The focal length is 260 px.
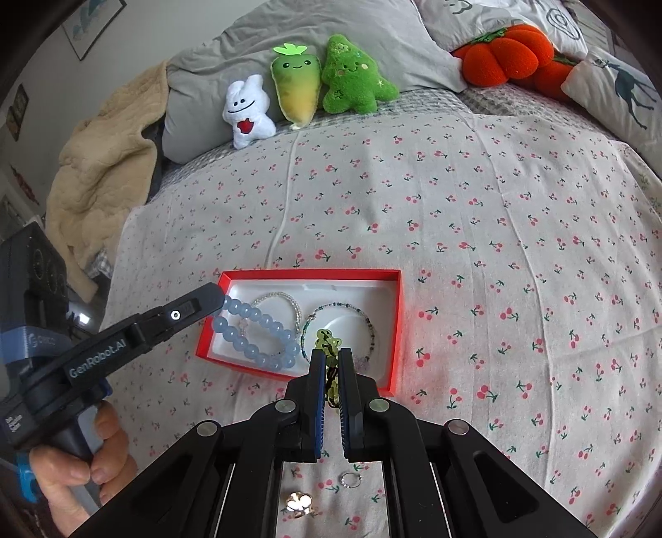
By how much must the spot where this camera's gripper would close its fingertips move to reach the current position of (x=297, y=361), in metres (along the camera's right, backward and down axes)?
(-0.029, -0.069, 0.020)

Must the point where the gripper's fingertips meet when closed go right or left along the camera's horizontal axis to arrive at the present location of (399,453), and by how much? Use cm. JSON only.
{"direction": "right", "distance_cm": 1.6}

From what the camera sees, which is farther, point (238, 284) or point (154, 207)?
point (154, 207)

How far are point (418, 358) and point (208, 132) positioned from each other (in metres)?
0.74

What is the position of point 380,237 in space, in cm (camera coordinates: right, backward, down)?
(5.2, -27.0, -5.8)

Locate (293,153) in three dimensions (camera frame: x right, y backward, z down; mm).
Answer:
(-62, -367, -222)

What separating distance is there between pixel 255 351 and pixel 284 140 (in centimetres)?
38.0

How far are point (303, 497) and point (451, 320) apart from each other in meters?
0.20

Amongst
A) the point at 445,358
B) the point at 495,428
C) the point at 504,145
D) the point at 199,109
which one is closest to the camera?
the point at 495,428

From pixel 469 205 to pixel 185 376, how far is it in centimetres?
39.8

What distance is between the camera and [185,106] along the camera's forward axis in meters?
0.50

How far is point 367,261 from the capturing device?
255mm

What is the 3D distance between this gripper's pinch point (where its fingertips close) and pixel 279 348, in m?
0.09

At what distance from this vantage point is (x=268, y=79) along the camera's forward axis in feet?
1.41

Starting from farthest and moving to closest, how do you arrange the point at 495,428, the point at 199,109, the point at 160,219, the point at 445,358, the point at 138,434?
the point at 199,109
the point at 160,219
the point at 138,434
the point at 445,358
the point at 495,428

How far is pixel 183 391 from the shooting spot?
247 millimetres

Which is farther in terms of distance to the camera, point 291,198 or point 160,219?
point 160,219

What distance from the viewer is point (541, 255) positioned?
0.20m

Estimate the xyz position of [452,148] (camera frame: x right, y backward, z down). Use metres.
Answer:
(0.167, -0.286, -0.197)

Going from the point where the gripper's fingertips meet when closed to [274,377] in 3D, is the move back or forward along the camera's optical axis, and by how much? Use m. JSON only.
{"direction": "forward", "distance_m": 0.053}

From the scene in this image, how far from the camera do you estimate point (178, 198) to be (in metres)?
0.43

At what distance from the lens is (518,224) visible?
231 millimetres

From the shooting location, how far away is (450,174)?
281mm

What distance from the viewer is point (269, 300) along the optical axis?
23.6 centimetres

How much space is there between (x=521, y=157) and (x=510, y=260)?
186 millimetres

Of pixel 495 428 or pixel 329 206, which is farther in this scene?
pixel 329 206

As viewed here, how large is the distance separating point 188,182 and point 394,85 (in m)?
0.49
